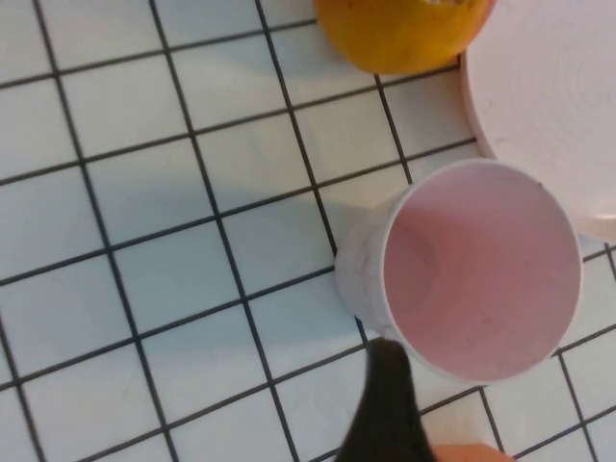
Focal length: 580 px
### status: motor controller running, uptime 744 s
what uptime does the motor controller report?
the motor controller reports an uptime of 744 s.

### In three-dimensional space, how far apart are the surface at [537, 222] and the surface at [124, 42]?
approximately 0.20 metres

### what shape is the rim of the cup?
the rim is round.

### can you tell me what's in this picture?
a pale cup sits on a white surface with a dark grid, with part of a pale round-edged item and some orange things near the edges and a blurry dark gripper part at the bottom.

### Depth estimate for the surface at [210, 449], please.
approximately 0.27 metres

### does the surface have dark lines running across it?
yes, dark lines cross it in a grid.

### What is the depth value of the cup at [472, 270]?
approximately 0.28 metres

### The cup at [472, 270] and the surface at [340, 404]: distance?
approximately 0.09 metres

